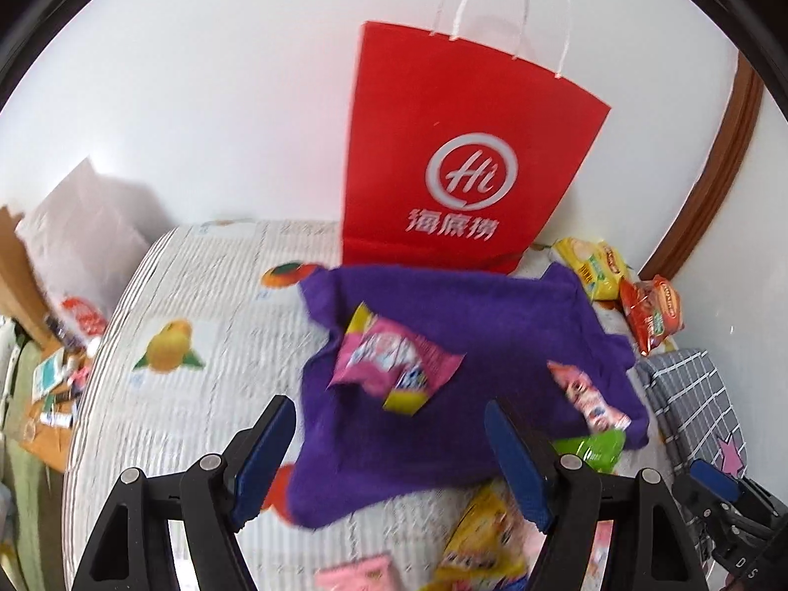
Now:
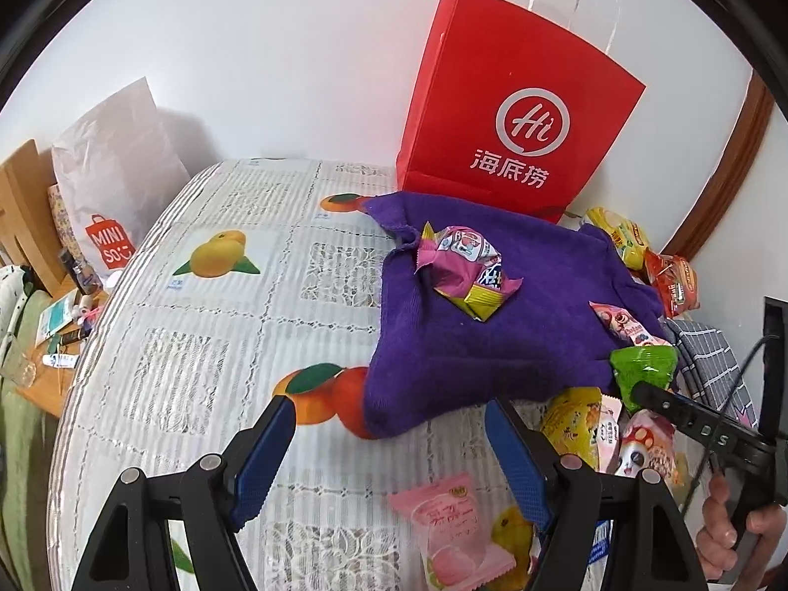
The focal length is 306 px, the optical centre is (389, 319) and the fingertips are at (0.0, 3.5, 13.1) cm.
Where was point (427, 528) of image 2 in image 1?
out of view
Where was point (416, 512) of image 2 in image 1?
[334, 590]
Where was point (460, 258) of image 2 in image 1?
[374, 367]
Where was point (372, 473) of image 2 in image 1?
[303, 554]
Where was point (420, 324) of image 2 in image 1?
[339, 429]
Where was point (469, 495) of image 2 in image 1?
[383, 577]
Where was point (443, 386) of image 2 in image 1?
[360, 489]
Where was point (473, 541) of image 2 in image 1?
out of view
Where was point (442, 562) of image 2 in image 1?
out of view
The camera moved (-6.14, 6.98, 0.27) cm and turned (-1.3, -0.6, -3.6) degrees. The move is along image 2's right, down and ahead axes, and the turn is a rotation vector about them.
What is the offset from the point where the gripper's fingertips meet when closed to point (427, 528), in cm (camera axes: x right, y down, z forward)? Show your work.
Match in image 1: out of view, so can't triangulate
Estimated depth: about 13.7 cm
Right of the camera: about 2.0 cm
Down from the camera: about 11.3 cm
From the fingertips = (right, down, depth) - fingertips = (2.0, 11.3, 13.7) - (0.0, 3.5, 13.1) = (2.0, 7.8, 0.6) cm
Between the fingers? no
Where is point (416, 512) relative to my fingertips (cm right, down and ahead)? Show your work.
Match in image 1: (334, 590)
Lens distortion: too large to triangulate
Estimated depth: about 14.7 cm
Right of the camera: about 1.5 cm
Down from the camera: about 10.8 cm
From the fingertips = (right, down, depth) - fingertips = (1.5, 10.8, 14.7) - (0.0, 3.5, 13.1) = (1.5, 7.3, 1.6) cm
Between the fingers? no
